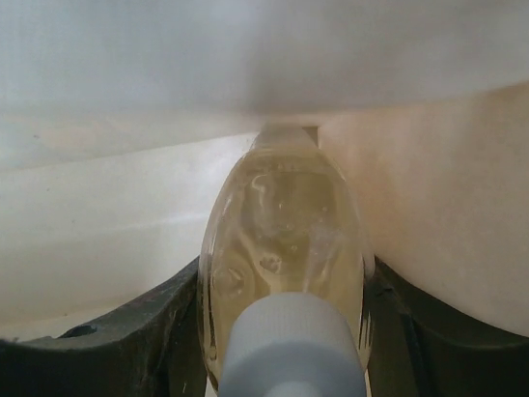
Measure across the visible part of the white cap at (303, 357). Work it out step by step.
True size ≈ 2.8 cm
Edge pixels: (224, 357), (358, 357)
Apparent size = 358 − 224 = 134 px
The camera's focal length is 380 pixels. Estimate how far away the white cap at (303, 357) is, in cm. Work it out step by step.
Depth = focal length × true size ÷ apparent size = 380 × 2.8 ÷ 134 = 7.9 cm
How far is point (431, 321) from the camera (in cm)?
7.4
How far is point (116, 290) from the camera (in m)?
0.253
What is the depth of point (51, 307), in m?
0.250
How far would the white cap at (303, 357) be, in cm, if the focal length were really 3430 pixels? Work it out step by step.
Depth = focal length × true size ÷ apparent size = 3430 × 2.8 ÷ 134 = 71.7 cm
